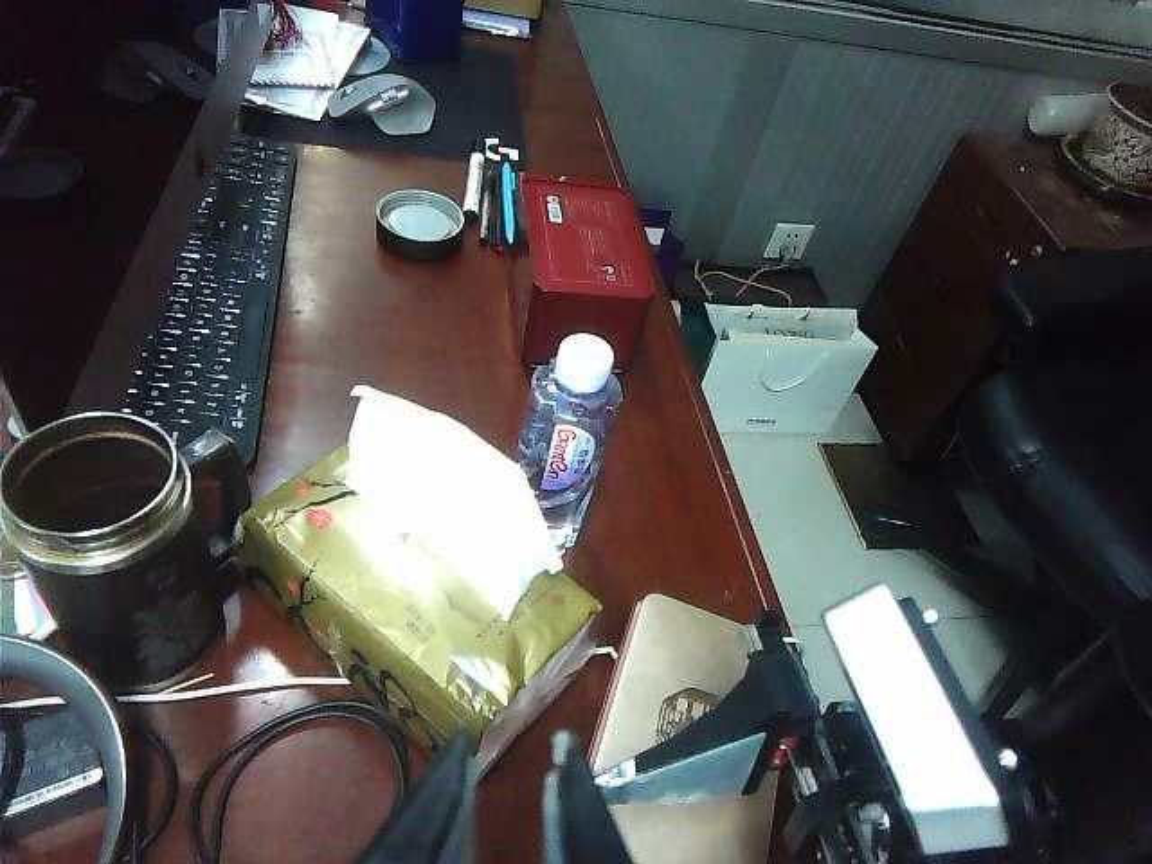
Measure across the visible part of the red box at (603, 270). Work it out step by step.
Physical span ~ 10.5 cm
Opposite edges: (532, 272), (655, 270)
Span in pixels = sqrt((655 - 532)**2 + (272 - 270)**2) = 123 px
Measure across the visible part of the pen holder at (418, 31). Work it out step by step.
Physical span ~ 10.7 cm
Opposite edges: (373, 31), (459, 31)
Span in pixels = 459 - 373 = 86 px
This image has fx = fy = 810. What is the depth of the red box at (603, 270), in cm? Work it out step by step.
Depth = focal length * physical span / span in pixels = 810 * 10.5 / 123 = 69.1 cm
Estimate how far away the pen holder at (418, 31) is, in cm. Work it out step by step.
Depth = focal length * physical span / span in pixels = 810 * 10.7 / 86 = 100.8 cm
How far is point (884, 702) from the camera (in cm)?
23.7
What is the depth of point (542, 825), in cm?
47.2
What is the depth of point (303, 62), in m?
0.931
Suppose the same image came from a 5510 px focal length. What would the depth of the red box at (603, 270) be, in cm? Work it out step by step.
Depth = focal length * physical span / span in pixels = 5510 * 10.5 / 123 = 470.4 cm
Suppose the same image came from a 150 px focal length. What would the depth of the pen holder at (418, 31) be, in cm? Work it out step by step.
Depth = focal length * physical span / span in pixels = 150 * 10.7 / 86 = 18.7 cm
